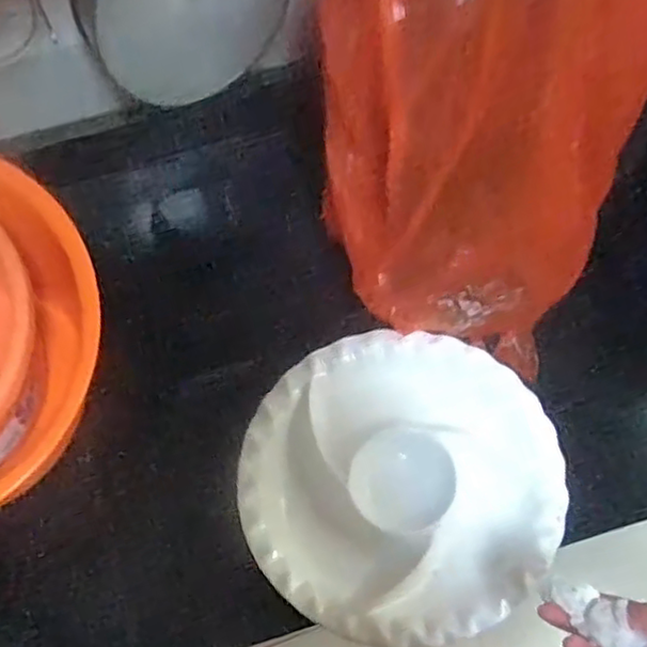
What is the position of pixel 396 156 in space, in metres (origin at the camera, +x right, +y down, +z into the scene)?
(0.053, -0.114, 0.588)

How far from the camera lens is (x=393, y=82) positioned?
0.55 metres

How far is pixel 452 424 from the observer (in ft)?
2.21

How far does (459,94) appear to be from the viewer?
0.55 metres

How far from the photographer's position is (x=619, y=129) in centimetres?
67.7

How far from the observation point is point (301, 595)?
22.63 inches

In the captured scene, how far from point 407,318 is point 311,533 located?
0.750 feet

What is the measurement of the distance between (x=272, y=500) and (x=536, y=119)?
368 millimetres

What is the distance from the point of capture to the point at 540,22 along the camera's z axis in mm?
524

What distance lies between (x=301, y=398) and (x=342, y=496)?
4.05 inches

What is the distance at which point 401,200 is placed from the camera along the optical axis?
0.62 metres

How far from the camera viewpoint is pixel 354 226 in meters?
0.68

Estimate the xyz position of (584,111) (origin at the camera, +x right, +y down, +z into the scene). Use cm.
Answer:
(20.0, -14.8, 61.4)

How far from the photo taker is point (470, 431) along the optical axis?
0.67 meters

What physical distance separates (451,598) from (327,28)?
1.526ft

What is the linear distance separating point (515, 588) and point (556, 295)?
29.7cm

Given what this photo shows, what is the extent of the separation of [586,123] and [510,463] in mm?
287

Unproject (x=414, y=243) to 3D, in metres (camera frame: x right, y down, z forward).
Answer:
(0.077, -0.056, 0.654)
